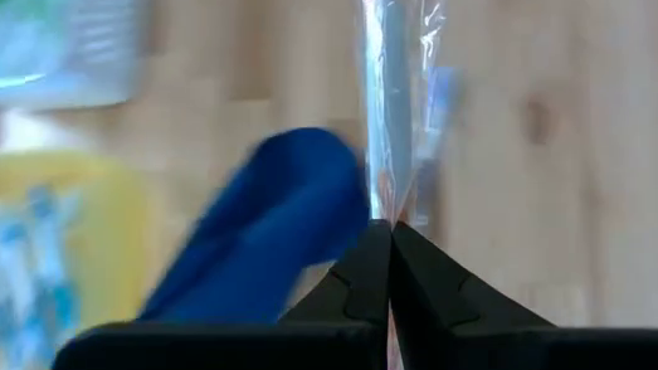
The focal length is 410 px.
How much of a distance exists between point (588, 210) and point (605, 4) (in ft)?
0.48

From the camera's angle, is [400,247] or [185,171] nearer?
[400,247]

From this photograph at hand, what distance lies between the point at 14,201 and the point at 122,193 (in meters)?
0.11

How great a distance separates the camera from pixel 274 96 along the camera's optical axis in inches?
12.55

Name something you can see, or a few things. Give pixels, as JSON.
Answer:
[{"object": "shaft", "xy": [383, 203]}]

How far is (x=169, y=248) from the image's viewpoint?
0.33 m

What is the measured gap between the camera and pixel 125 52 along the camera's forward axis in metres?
0.32

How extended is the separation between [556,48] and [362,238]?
0.26 m

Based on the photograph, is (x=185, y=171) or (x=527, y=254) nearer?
(x=527, y=254)

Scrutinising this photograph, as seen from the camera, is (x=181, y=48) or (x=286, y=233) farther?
(x=181, y=48)

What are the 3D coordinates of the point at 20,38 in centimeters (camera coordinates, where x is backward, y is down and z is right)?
(-31.7, -11.2, -23.5)

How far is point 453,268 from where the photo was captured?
0.08 meters

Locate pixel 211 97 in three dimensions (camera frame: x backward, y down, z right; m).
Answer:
(-0.331, -0.070, -0.094)

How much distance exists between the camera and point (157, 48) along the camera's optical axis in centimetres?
34.7

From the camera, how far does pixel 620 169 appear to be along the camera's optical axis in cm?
25.7

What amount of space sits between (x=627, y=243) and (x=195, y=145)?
31.6 centimetres

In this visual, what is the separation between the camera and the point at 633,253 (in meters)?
0.25

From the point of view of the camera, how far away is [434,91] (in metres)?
0.28
